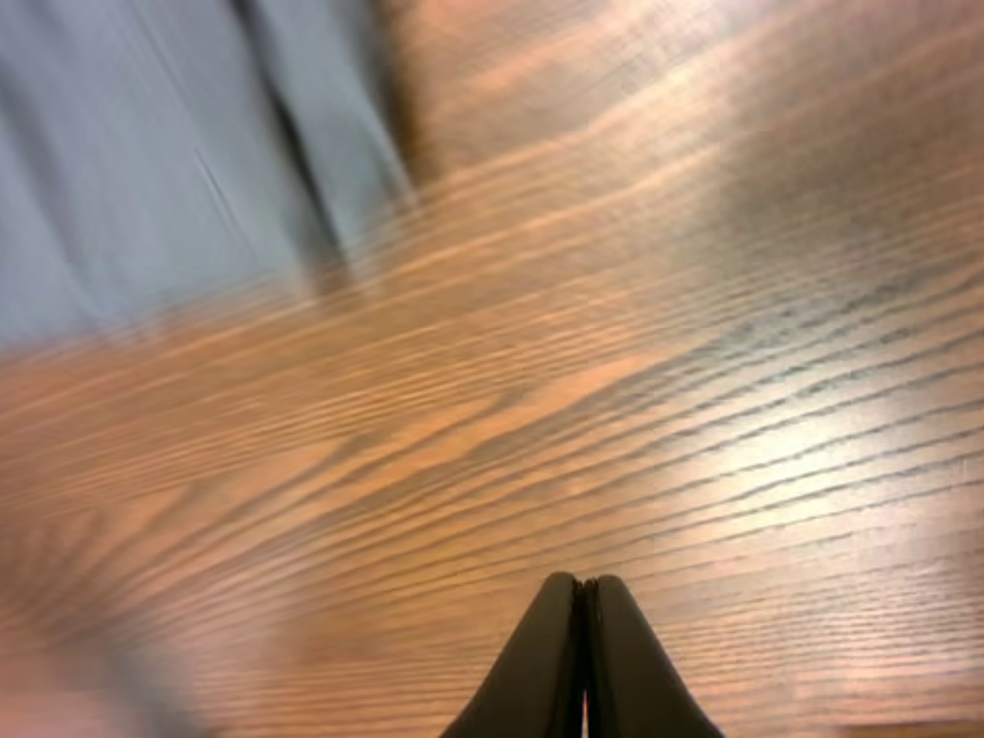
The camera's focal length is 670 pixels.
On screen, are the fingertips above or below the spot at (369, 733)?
above
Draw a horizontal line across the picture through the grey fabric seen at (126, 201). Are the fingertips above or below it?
below
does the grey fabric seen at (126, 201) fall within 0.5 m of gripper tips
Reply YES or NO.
YES
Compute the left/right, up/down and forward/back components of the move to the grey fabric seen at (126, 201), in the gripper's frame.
left 0.170 m / up 0.025 m / forward 0.174 m
